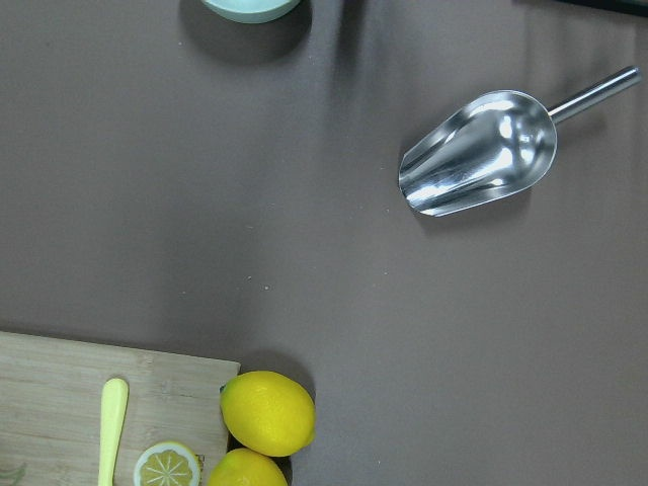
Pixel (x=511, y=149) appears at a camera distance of 17.6 inches.
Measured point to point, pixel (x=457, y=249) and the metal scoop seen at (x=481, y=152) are 3.8 inches apart.
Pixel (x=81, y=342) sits 17.1 inches from the camera.
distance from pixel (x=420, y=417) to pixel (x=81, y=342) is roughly 12.9 inches
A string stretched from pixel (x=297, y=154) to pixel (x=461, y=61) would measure 7.7 inches.
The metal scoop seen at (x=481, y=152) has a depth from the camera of 17.7 inches.
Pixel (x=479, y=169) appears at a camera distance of 17.7 inches.
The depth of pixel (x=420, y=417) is 17.8 inches.
